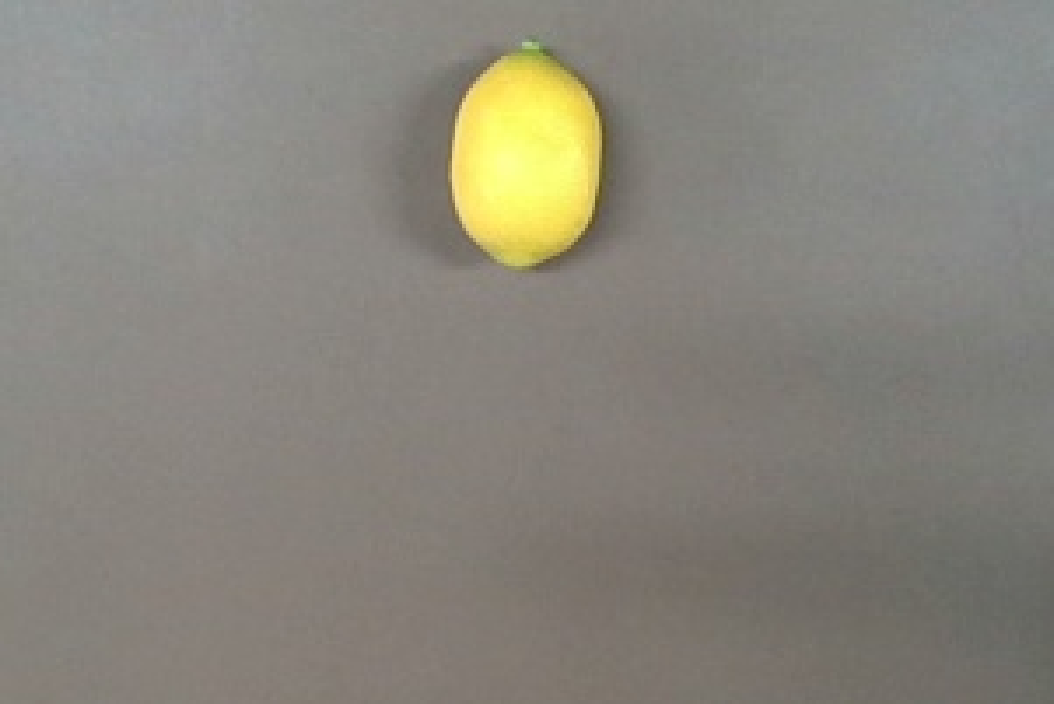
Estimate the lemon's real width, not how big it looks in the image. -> 2.4 in.
